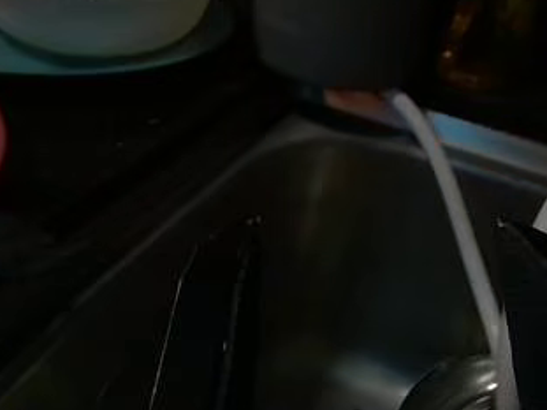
pixel [139, 134] z distance from camera: 0.354 m
measured depth of pixel [510, 125]: 0.437 m
depth to pixel [491, 166]: 0.433 m
pixel [356, 395] depth value: 0.517 m
dist pixel [139, 134] to pixel [491, 166]: 0.215 m
more distant: pixel [0, 36] or pixel [175, 219]: Pixel [0, 36]
measured depth of pixel [488, 370]: 0.450 m
